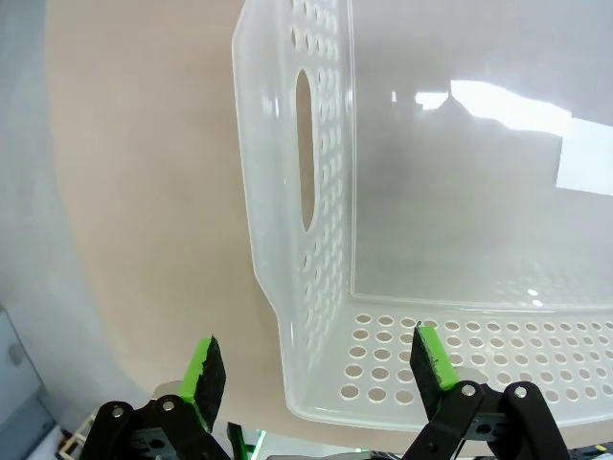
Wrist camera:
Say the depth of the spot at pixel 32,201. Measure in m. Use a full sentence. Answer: The distance between the lens and the spot at pixel 32,201 is 1.481m.
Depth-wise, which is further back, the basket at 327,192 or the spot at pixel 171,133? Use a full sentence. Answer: For the basket at 327,192 versus the spot at pixel 171,133, the deeper object is the spot at pixel 171,133.
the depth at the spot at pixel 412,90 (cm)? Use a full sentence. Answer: Looking through the camera, the spot at pixel 412,90 is about 14.1cm away.
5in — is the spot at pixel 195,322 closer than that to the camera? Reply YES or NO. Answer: NO
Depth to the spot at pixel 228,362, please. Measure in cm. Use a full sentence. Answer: In camera coordinates, the spot at pixel 228,362 has a depth of 24.4cm.
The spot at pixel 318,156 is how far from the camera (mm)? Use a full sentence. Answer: Along the camera's viewing axis, the spot at pixel 318,156 is 121mm out.
